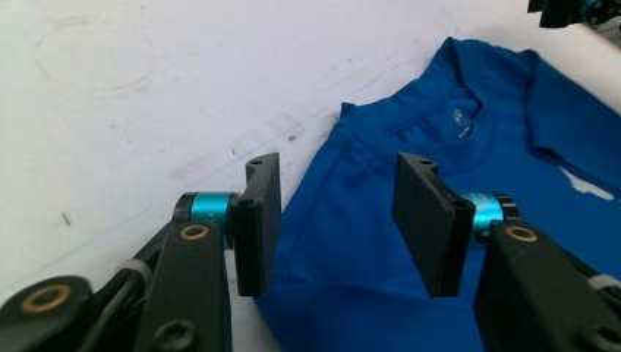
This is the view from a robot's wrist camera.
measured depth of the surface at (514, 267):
0.06 metres
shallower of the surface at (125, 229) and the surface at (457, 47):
the surface at (125, 229)
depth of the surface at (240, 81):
0.17 metres
